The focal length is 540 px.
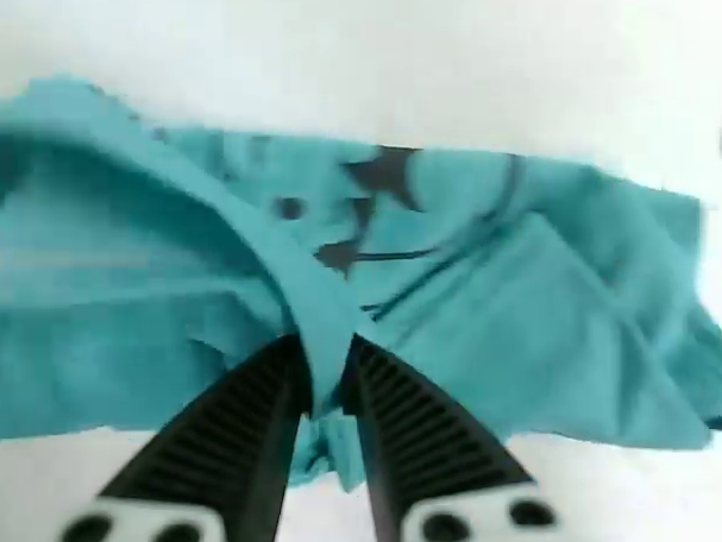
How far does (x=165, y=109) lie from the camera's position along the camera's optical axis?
18.0 centimetres

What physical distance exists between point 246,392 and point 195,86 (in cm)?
11.8

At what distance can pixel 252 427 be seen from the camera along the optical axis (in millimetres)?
96

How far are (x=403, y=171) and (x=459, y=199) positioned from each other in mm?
21

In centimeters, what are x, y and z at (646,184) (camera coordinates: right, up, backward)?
(10.0, 3.0, -19.0)

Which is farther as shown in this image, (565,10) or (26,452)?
(26,452)

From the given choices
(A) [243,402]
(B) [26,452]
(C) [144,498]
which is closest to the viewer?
(C) [144,498]

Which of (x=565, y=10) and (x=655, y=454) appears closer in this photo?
(x=565, y=10)

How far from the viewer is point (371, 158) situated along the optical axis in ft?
0.592

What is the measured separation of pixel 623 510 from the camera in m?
0.227

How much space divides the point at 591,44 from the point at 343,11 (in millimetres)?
82

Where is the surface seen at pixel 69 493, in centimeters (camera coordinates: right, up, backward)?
(-11.8, -9.0, -21.8)

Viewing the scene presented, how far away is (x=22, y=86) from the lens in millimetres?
178

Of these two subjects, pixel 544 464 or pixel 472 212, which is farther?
pixel 544 464

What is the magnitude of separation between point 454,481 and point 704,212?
165 mm

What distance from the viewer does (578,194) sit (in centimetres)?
18.4

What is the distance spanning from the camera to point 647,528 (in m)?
0.230

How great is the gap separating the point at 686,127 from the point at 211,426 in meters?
0.183

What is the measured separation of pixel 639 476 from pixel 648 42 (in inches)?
6.58

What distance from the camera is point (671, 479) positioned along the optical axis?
22.4cm

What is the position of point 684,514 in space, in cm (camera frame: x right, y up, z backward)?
(13.7, -10.3, -22.9)

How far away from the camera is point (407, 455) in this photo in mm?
89

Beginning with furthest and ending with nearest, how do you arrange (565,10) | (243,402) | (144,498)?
(565,10), (243,402), (144,498)
